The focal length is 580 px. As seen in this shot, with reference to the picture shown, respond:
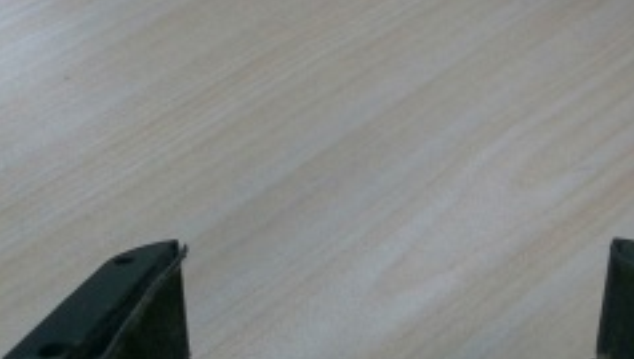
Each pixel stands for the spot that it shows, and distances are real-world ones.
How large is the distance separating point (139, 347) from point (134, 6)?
15.7 cm

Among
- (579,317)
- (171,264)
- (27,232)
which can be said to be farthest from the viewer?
(27,232)

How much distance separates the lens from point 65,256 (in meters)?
0.153

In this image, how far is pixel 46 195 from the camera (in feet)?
0.540

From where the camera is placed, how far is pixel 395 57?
0.188 meters

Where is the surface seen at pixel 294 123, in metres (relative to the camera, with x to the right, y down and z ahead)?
(-0.006, -0.016, 0.174)

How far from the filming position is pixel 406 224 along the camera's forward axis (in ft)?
0.499

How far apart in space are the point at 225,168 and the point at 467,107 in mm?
74

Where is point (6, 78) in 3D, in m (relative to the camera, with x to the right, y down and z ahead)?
(-0.098, -0.032, 0.191)

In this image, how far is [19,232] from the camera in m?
0.158

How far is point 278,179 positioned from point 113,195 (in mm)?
46

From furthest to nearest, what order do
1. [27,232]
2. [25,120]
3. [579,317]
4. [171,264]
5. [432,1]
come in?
[432,1], [25,120], [27,232], [579,317], [171,264]

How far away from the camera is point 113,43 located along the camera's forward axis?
0.649ft

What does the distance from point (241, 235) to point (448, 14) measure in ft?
0.344

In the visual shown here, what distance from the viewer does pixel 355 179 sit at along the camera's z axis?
161 mm

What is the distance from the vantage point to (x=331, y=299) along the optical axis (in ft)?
0.463

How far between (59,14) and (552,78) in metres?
0.165

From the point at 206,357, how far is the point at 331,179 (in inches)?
2.30

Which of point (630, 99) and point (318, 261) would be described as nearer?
point (318, 261)

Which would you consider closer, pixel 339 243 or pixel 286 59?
pixel 339 243

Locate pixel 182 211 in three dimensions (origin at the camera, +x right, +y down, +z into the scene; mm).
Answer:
(-36, 9, 159)

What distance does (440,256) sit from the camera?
0.479 ft

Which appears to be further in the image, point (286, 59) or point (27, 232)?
point (286, 59)
